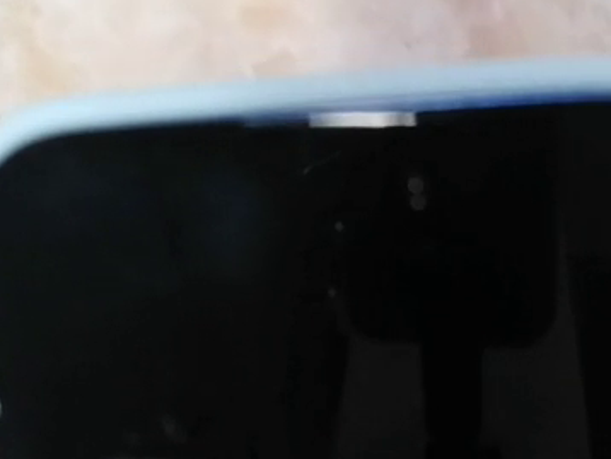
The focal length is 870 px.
Distance from pixel (523, 62) to pixel (313, 149) in m? Roughly is fine.
Approx. 0.06 m

Distance from pixel (451, 202) to pixel (28, 287) in m? Roughly is fine.
Approx. 0.09 m

Distance from pixel (58, 21) to pixel (19, 149) in m? Roughly is fine.
Approx. 0.03 m

Tell me the distance from the viewpoint to pixel (58, 21). Use m. Roughly is fine.
Approx. 0.18 m

How far into the scene is pixel (28, 287), counting from the camera in m? Roughly is fine.
Approx. 0.16 m

So how far away from us is pixel (523, 62) in this picture in m? Roughly is fine.
Approx. 0.21 m

